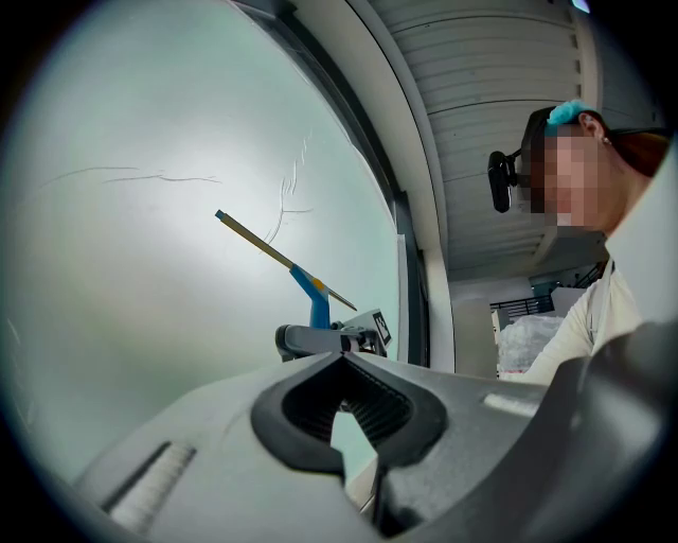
Checking: how far is the point at (445, 249) from my camera right now? Answer: It's 200.4 cm away.
The point at (443, 207) — depth? Answer: 144.6 cm.
How far from the camera would you say the point at (309, 301) is? Answer: I'd estimate 27.9 cm.
How far do you reckon the point at (445, 249) is from the point at (265, 163)? Answer: My estimate is 239.7 cm.
If I'm looking through this camera, how far away is the point at (248, 269)? Answer: 19.1 cm from the camera.
I want to know how far the point at (380, 351) is from the camera. Answer: Maybe 21.4 cm.
I need the actual distance from the point at (380, 351) to the point at (248, 269), not the on-screen one. Answer: Close to 21.5 cm.
Distance, the point at (418, 175) to the point at (309, 301)? Answer: The distance is about 140.4 cm.
